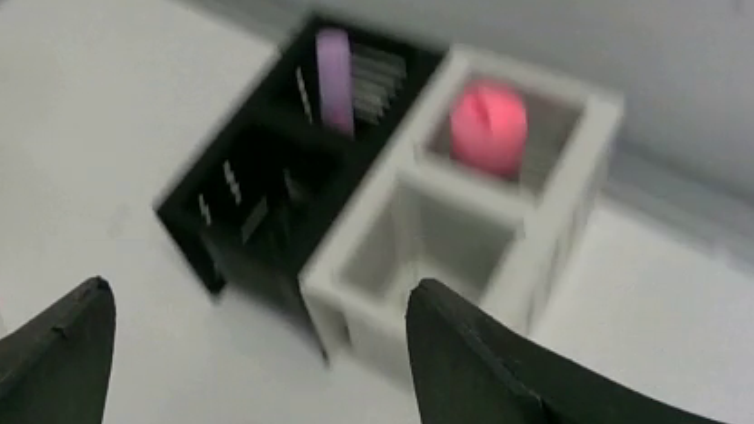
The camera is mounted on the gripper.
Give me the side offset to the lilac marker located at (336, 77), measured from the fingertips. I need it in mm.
right 48
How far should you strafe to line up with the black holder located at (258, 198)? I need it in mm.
left 6
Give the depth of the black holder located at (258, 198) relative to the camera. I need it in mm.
512
